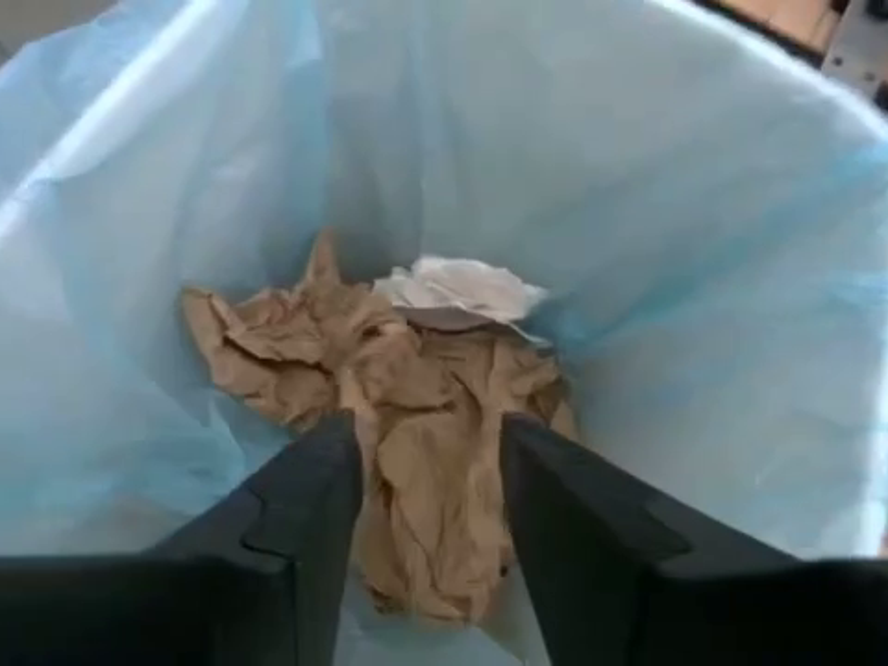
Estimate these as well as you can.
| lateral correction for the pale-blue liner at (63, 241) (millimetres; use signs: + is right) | -80 |
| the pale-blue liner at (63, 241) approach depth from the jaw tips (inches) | 1.4 |
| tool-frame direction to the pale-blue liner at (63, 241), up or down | up |
